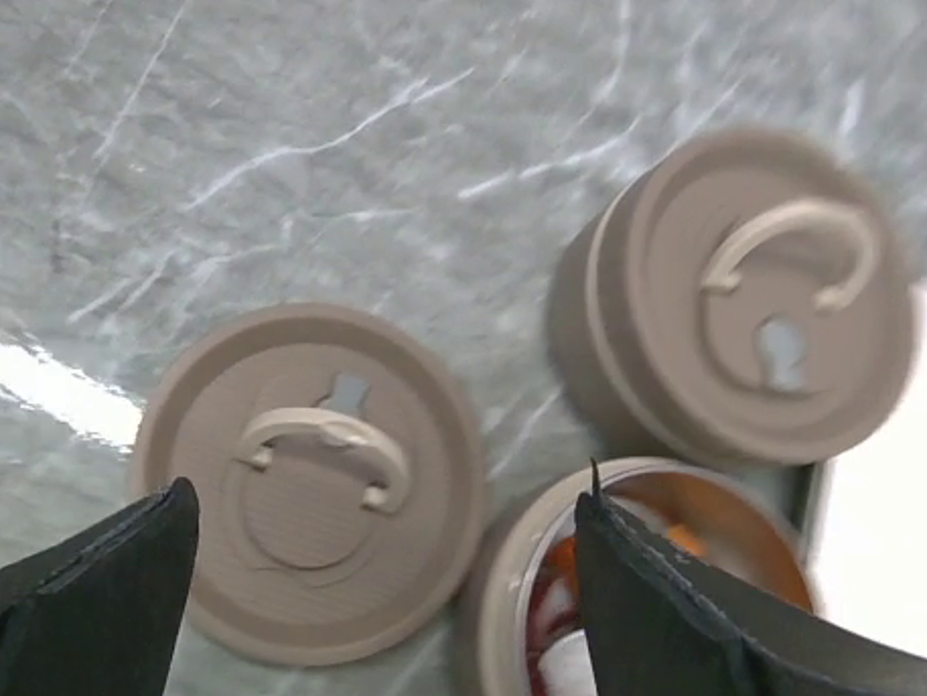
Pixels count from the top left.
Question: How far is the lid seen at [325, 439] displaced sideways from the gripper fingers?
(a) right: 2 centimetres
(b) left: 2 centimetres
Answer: (b) left: 2 centimetres

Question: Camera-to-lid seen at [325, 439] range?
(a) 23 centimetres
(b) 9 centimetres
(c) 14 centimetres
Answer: (a) 23 centimetres

